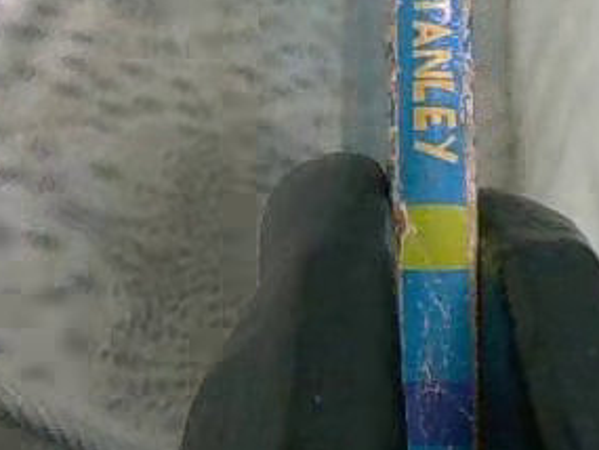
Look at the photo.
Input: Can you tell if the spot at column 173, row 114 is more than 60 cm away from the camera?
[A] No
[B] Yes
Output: A
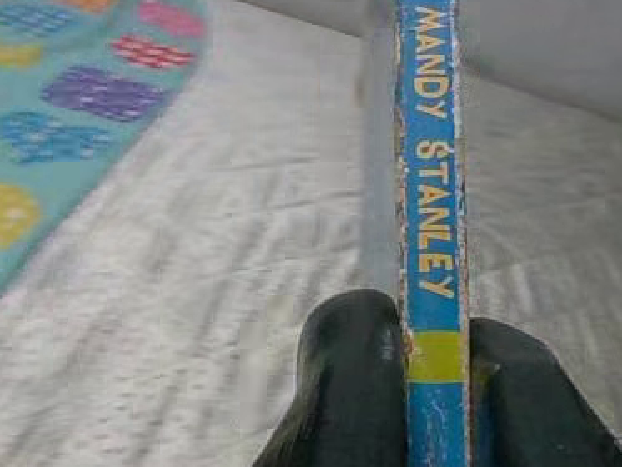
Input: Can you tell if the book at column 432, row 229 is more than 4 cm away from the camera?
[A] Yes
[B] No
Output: A
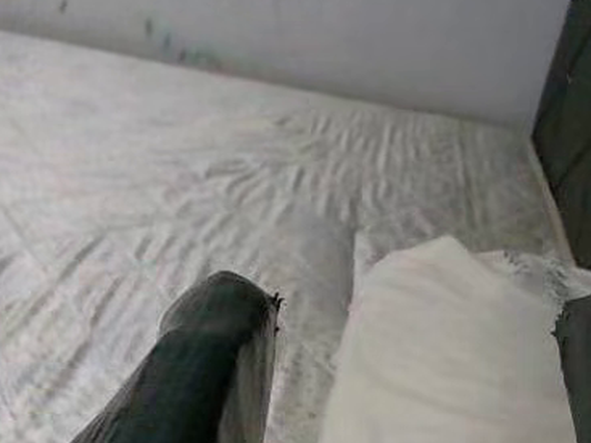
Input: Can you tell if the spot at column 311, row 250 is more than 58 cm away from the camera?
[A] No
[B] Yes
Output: B
